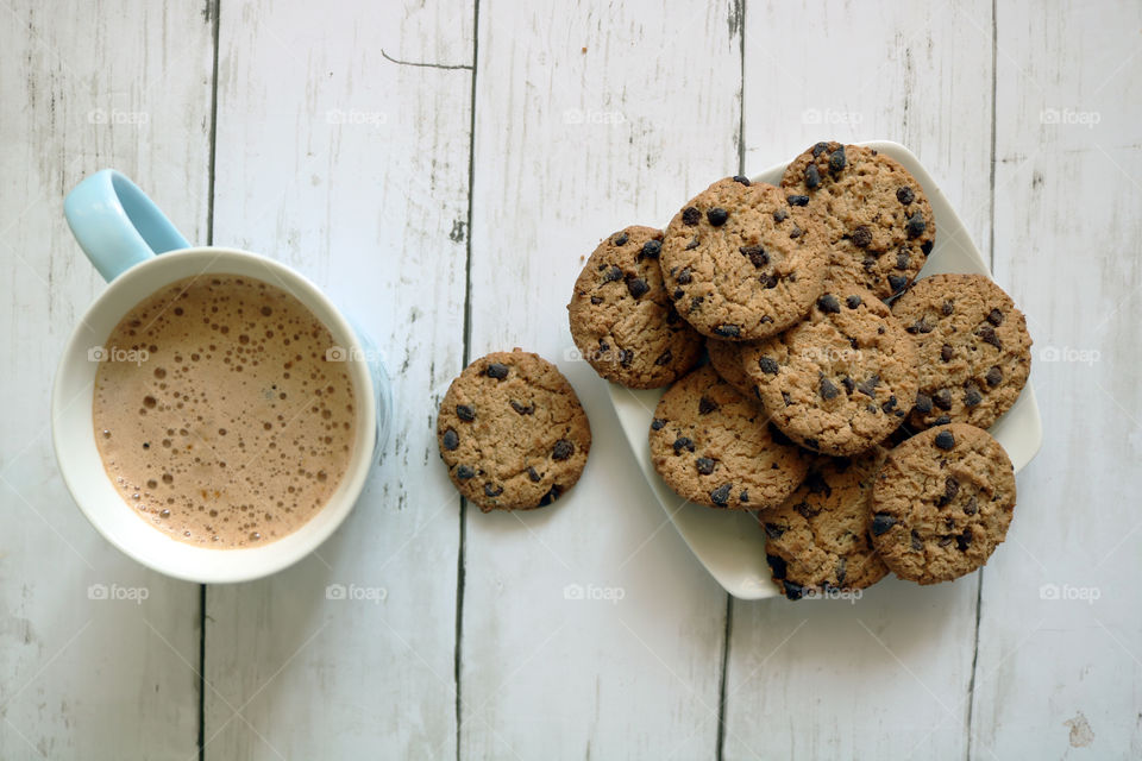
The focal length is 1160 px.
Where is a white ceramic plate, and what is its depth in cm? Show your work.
Position in the image: (741, 530)
Edges: (684, 538), (980, 259)
Span in the image = sqrt((980 - 684)^2 + (538 - 259)^2) = 407 px
Actual span ≈ 13.3 cm
Distance from the camera = focal length * actual span / span in the image = 1160 * 13.3 / 407 = 37.9 cm
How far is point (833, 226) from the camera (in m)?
0.372
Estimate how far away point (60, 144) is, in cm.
40.4
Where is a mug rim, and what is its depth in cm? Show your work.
Position in the image: (183, 551)
Edges: (200, 246), (231, 582)
Span in the image = sqrt((231 - 200)^2 + (582 - 246)^2) = 337 px
Actual span ≈ 9.6 cm
Distance from the camera = focal length * actual span / span in the image = 1160 * 9.6 / 337 = 33.0 cm
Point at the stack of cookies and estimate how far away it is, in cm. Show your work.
Position in the image: (817, 368)
Edges: (671, 221), (992, 549)
Span in the image = sqrt((992 - 671)^2 + (549 - 221)^2) = 459 px
Actual span ≈ 14.5 cm
Distance from the camera = focal length * actual span / span in the image = 1160 * 14.5 / 459 = 36.6 cm
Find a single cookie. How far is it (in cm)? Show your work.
Position in the image: (838, 373)
Edges: (777, 426), (897, 321)
Span in the image = sqrt((897 - 777)^2 + (426 - 321)^2) = 159 px
Actual span ≈ 4.9 cm
Distance from the camera = focal length * actual span / span in the image = 1160 * 4.9 / 159 = 35.7 cm
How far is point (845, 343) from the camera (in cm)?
35.9
